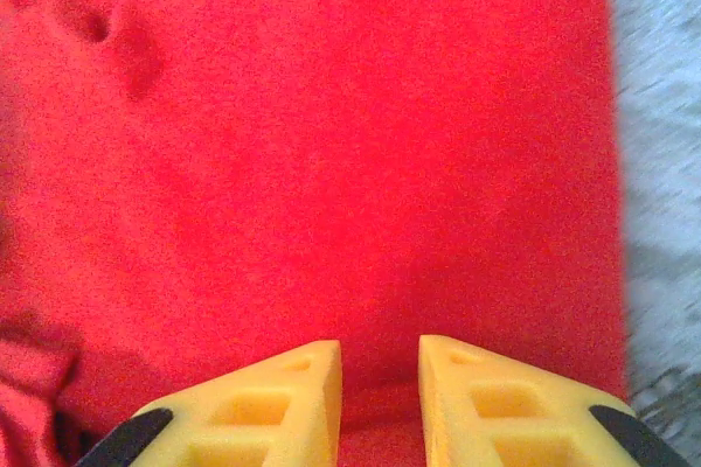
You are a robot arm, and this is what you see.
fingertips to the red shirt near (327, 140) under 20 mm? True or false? False
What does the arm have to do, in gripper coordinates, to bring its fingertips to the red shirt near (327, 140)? Left: 13 mm; up: 32 mm; forward: 45 mm
